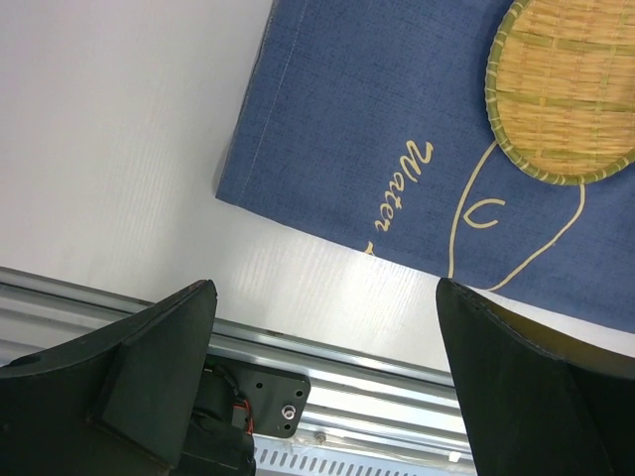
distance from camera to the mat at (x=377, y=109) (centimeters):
32.0
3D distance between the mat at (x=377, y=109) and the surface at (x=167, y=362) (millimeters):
271
